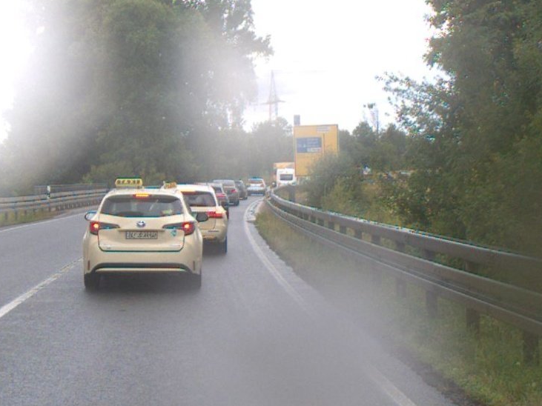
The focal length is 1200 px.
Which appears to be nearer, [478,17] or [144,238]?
[144,238]

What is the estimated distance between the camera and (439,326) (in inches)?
491

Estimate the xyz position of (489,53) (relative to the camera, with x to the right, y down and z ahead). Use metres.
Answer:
(4.21, -2.75, 23.40)

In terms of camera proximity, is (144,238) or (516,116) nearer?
(144,238)

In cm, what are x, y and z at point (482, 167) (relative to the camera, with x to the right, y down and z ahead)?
(356, -56, 2051)

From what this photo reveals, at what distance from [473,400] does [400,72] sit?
1722 centimetres

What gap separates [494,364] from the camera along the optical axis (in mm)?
9757

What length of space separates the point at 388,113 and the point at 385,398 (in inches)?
675

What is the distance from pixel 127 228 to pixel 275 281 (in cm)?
320

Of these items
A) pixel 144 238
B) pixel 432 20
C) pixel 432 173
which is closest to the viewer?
pixel 144 238

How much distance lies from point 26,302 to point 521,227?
6367mm

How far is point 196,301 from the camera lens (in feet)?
52.1

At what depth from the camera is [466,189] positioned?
67.4 ft

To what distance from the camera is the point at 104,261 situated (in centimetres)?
1680

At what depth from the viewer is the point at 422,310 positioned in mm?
14019

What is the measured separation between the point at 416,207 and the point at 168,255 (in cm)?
898

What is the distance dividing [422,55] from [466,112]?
6.41 m

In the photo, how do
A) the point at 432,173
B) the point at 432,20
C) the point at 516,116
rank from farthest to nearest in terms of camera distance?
1. the point at 432,20
2. the point at 432,173
3. the point at 516,116

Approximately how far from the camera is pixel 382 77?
84.2ft

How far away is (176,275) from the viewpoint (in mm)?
17129

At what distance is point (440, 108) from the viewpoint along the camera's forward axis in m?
23.8

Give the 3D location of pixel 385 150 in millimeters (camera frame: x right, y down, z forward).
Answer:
(2451, -1085, 25984)
